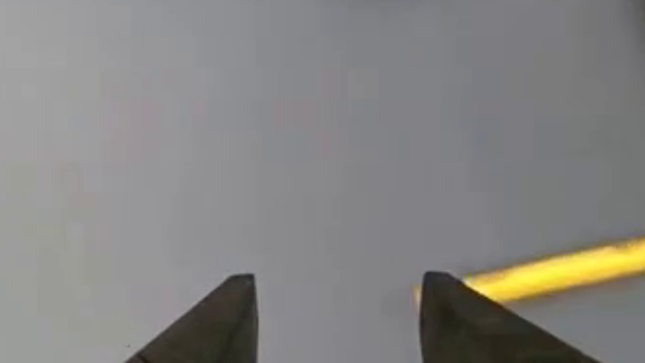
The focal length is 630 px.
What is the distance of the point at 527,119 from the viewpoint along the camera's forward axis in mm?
187

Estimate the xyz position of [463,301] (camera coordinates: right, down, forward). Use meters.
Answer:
(0.020, 0.017, 0.092)

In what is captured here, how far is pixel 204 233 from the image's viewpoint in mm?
214

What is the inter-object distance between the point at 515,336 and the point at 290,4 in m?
0.155

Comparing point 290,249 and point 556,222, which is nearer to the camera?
point 556,222

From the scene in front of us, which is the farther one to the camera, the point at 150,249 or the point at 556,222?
the point at 150,249

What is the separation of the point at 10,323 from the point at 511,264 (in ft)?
0.603

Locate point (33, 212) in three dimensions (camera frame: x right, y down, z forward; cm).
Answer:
(-11.0, 1.2, 23.5)

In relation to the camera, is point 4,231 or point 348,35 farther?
point 4,231

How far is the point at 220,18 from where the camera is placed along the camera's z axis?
0.217m

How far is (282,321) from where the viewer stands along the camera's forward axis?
0.671ft

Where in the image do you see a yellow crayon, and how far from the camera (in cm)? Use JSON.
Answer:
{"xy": [618, 261], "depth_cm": 17.4}

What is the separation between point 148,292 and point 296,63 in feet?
0.308

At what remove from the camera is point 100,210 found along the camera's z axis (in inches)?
8.92

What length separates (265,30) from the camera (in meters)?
0.212

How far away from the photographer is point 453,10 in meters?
0.195

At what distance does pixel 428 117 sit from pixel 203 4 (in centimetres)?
8.7

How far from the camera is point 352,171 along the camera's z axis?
7.90 inches
